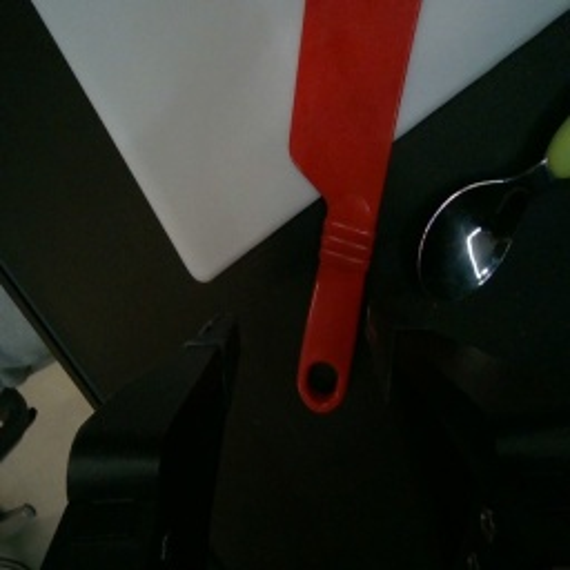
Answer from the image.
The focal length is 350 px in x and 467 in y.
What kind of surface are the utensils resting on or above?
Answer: A dark tabletop
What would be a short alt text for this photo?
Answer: Gripper over a table with kitchen utensils
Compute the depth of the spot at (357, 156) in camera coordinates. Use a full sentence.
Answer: In this image, the depth of the spot at (357, 156) is roughly 0.139 m.
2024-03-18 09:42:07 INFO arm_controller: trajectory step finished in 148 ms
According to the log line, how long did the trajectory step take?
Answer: 148 ms
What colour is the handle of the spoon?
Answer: Lime green
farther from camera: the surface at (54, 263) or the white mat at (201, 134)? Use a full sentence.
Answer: Seen from the camera, of the surface at (54, 263) and the white mat at (201, 134) the further one is the surface at (54, 263).
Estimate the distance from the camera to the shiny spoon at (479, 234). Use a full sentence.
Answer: From where the picture was taken, the shiny spoon at (479, 234) is about 0.137 m away.
